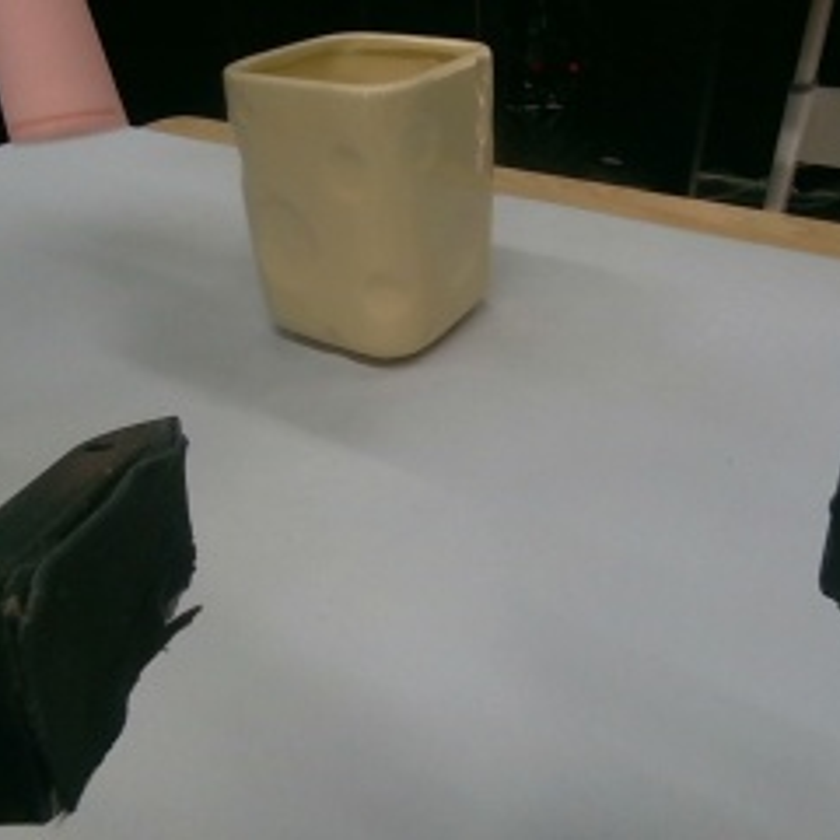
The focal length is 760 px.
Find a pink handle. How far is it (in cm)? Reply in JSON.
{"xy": [47, 57], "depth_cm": 18.5}
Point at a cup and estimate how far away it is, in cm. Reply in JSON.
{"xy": [362, 106], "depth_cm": 24.9}
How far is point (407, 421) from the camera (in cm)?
28.6
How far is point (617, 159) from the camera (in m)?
1.80
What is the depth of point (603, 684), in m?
0.20
